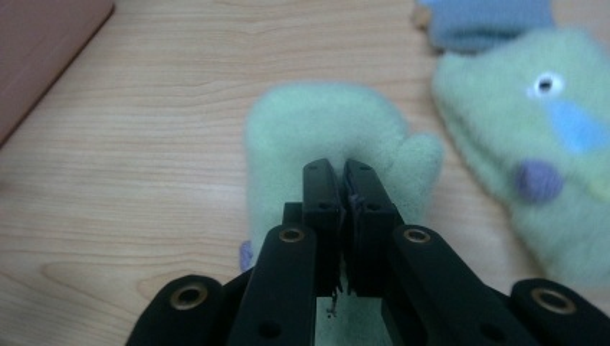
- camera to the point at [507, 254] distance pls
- 4.7 inches
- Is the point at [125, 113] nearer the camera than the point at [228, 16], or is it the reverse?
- the point at [125, 113]
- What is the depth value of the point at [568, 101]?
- 4.9 inches
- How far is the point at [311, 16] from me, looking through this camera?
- 8.8 inches
